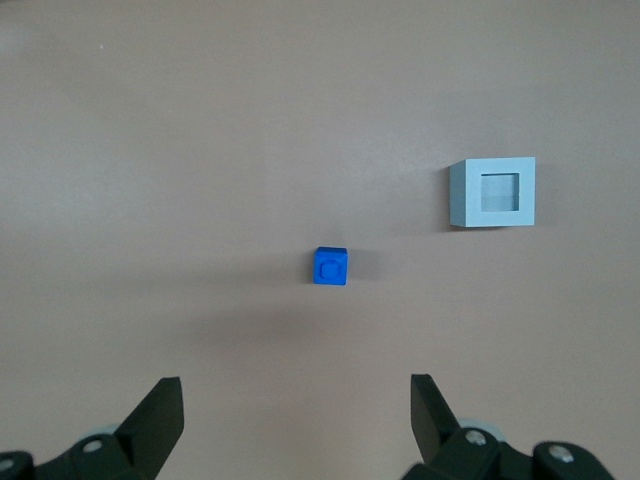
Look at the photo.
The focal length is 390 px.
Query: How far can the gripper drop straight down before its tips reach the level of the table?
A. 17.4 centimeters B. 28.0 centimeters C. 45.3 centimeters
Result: C
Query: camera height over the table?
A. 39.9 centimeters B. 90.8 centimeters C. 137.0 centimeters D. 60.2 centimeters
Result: D
